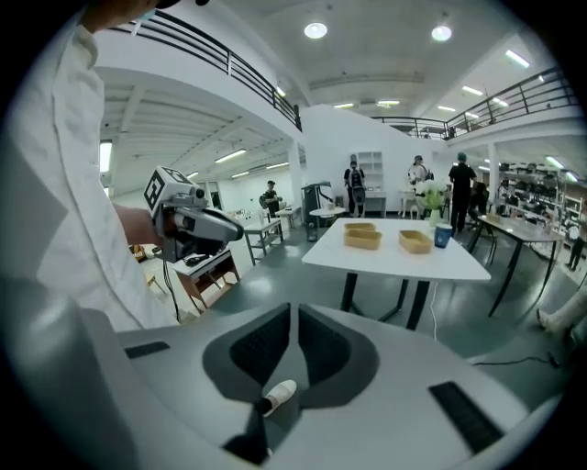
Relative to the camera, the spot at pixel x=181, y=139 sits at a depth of 211.0 centimeters.
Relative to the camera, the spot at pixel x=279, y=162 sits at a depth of 535.4 centimeters.
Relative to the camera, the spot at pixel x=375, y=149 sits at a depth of 333.5 centimeters.
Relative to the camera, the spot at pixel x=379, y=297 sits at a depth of 111.2 centimeters.
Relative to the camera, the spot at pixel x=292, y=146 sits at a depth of 339.5 centimeters.
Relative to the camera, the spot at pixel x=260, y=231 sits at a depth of 219.2 centimeters.
